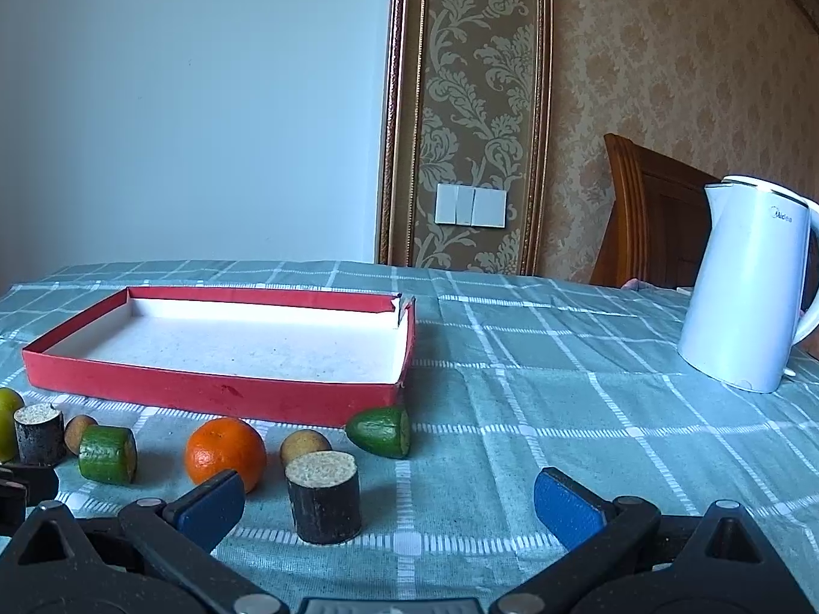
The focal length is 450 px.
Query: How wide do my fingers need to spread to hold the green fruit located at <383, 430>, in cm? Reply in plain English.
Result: 3.9 centimetres or so.
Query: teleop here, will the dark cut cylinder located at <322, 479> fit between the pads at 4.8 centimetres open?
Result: Yes
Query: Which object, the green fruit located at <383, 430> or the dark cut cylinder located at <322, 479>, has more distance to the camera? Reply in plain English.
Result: My answer is the green fruit.
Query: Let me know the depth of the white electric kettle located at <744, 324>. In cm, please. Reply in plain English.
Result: Estimated at 38.3 centimetres.
